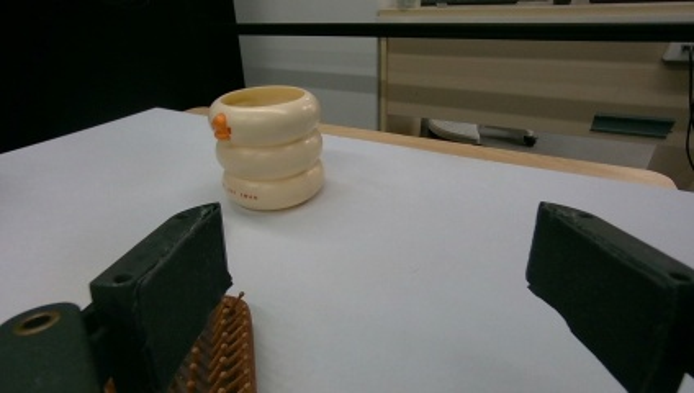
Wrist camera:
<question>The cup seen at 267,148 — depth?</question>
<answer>309 millimeters.</answer>
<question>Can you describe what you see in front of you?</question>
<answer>Between my dark gripper fingers I see a white table with a cream, ring-shaped cup that has a small orange detail, and a brown object with bristles partly hidden by the left finger.</answer>
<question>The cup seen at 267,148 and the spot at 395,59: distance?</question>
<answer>1298 millimeters.</answer>
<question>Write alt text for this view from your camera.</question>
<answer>A cream ringed cup and a brown bristled object sit on a white tabletop, seen between two dark gripper fingers.</answer>
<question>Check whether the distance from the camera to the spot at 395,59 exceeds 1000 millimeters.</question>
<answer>Yes.</answer>
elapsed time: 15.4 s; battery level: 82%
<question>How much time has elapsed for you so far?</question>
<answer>The elapsed time is 15.4 s.</answer>
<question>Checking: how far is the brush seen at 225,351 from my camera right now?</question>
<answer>185 millimeters.</answer>
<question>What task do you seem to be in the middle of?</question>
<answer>Possibly reaching for tabletop items</answer>
